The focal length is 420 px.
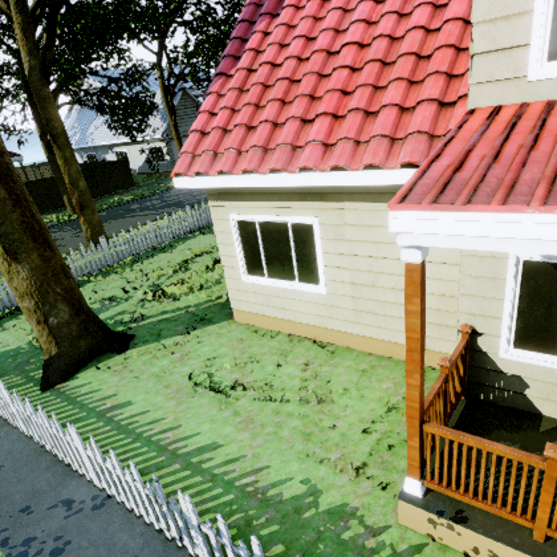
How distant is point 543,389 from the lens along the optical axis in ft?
16.3

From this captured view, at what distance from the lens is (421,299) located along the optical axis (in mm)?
3465

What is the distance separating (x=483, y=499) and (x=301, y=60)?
6.87 meters

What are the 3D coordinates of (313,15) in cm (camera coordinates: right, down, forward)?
(59, -439, 758)

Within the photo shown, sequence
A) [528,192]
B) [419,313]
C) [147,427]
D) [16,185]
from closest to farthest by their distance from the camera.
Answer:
[528,192]
[419,313]
[147,427]
[16,185]

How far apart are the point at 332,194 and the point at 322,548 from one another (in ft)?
16.0

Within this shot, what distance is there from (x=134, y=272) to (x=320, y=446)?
10038mm

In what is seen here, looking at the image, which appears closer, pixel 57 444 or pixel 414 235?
pixel 414 235

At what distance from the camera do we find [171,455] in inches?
235

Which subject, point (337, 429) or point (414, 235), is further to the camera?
point (337, 429)

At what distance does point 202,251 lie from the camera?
14.7 metres

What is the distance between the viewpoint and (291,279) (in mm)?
8021

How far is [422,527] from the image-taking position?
4.23m

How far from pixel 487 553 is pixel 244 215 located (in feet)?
20.4

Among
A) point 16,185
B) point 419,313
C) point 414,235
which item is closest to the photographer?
point 414,235

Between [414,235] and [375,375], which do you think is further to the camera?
[375,375]

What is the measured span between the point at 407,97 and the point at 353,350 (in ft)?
13.6

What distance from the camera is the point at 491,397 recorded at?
213 inches

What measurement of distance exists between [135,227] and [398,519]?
19185 millimetres

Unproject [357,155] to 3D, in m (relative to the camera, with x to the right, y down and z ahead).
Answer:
(1.06, -1.62, 5.88)

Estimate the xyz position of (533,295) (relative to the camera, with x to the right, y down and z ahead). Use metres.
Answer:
(2.84, 0.20, 4.71)

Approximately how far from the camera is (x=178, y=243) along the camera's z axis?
16.6 metres

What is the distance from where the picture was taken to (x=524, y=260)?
183 inches
